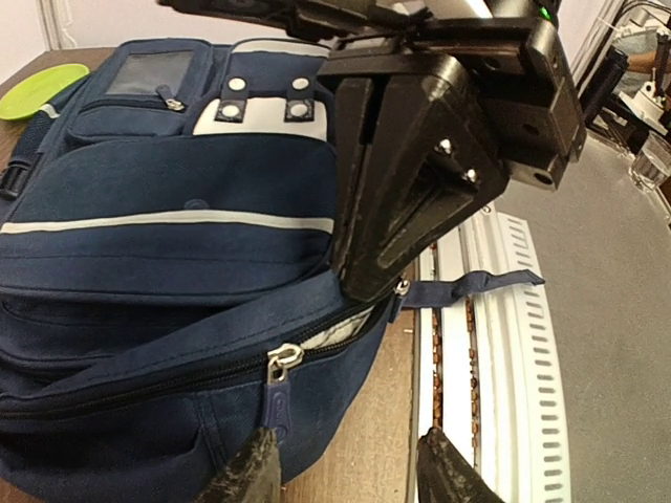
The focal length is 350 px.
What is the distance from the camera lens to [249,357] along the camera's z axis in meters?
0.115

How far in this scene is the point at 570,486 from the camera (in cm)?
18.8

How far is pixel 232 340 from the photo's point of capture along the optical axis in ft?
0.370

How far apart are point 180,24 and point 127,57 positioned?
0.960ft

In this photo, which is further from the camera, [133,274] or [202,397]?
[133,274]

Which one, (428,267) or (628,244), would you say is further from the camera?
(628,244)

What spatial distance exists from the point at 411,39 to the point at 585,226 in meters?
0.381

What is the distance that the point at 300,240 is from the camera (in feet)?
0.554

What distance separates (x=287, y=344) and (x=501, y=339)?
0.659 feet

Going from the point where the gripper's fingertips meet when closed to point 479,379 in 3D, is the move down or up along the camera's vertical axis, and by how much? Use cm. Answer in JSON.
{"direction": "down", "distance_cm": 3.3}

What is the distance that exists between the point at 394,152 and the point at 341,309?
0.059 m

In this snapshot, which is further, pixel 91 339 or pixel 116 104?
pixel 116 104

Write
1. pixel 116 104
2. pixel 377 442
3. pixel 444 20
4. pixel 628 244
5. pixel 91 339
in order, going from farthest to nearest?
pixel 628 244
pixel 116 104
pixel 377 442
pixel 91 339
pixel 444 20

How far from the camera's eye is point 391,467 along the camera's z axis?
19.0cm

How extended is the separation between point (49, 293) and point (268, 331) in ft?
0.418

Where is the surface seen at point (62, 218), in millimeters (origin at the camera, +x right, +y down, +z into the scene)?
(-178, -28, 172)

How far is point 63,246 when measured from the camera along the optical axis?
15.6 cm

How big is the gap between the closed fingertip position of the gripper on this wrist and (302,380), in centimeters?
4.1

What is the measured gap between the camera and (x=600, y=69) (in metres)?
0.469

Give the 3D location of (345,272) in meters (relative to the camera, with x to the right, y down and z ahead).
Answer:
(0.000, 0.004, 0.125)

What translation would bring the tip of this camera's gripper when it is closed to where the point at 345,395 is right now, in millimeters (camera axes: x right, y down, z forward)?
(-1, 7, 58)

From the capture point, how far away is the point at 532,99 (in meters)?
0.088

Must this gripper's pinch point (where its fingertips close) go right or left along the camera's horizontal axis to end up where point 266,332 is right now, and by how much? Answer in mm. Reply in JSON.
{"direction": "left", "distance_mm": 27}

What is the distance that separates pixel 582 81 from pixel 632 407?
562 millimetres

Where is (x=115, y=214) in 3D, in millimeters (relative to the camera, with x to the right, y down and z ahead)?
(-139, -29, 182)

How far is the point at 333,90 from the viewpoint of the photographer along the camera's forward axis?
0.139 m

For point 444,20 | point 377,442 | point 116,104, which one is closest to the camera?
point 444,20
